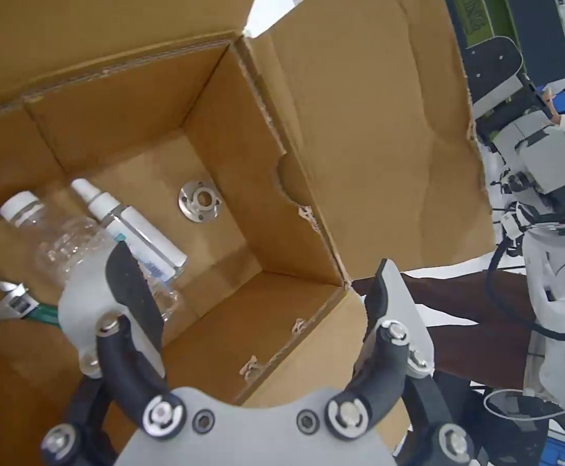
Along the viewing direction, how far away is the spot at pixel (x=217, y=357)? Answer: ~0.226 meters
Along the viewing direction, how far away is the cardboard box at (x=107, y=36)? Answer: ~0.134 meters
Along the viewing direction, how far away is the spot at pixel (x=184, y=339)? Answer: ~0.276 meters
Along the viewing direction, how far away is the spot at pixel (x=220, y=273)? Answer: ~0.328 meters
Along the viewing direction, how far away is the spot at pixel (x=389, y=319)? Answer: ~0.092 meters
